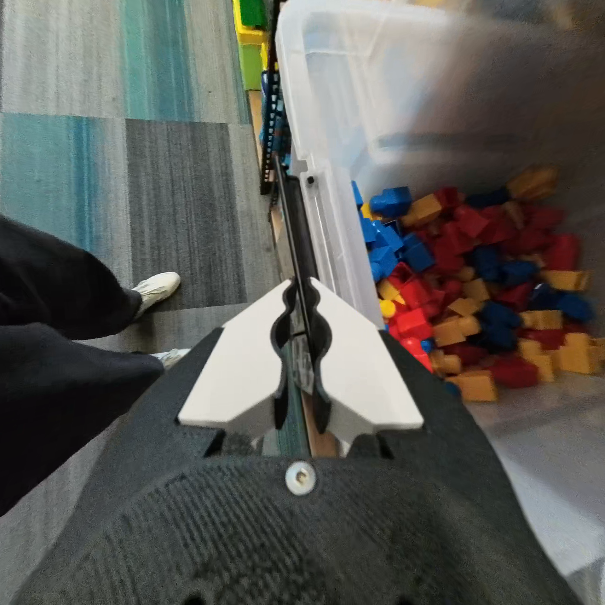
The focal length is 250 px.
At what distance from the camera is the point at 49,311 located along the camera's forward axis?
462 mm

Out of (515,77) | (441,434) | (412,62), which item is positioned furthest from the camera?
(515,77)

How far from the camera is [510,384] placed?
0.366 m

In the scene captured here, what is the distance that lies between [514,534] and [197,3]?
2198 mm

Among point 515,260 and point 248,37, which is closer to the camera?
point 515,260

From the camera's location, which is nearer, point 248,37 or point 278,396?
point 278,396

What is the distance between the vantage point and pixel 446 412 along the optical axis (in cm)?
6.6

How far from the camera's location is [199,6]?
4.486ft

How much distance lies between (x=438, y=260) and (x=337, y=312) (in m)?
0.365

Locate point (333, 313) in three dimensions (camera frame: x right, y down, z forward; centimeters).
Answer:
(1.3, 0.4, 10.3)

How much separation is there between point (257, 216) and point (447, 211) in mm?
967

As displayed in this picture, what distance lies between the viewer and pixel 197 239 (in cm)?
115.3

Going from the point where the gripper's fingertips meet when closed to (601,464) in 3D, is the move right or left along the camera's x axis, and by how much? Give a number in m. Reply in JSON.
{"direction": "right", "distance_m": 0.252}

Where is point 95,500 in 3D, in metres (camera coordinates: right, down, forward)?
(-0.041, 0.039, 0.050)

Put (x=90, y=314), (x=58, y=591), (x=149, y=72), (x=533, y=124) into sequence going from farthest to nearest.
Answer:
(x=149, y=72) → (x=90, y=314) → (x=533, y=124) → (x=58, y=591)

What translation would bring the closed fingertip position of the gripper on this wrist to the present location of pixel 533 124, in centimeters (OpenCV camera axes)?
(31.5, -22.8, 19.3)

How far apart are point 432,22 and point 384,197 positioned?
20.0 centimetres

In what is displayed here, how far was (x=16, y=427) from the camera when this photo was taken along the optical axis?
0.271 m

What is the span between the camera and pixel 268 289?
3.869ft

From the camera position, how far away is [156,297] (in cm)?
101.8

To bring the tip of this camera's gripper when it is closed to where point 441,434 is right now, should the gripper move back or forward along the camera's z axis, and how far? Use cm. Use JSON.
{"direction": "back", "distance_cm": 9.1}

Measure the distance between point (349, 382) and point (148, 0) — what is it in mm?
2161

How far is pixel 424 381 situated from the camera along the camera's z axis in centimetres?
7.5

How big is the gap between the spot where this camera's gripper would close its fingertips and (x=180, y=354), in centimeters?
99.6

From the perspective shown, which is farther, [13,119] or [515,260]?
[13,119]

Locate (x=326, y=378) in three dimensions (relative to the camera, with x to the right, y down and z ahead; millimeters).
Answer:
(7, 22, 75)

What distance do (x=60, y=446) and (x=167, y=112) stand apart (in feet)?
4.786
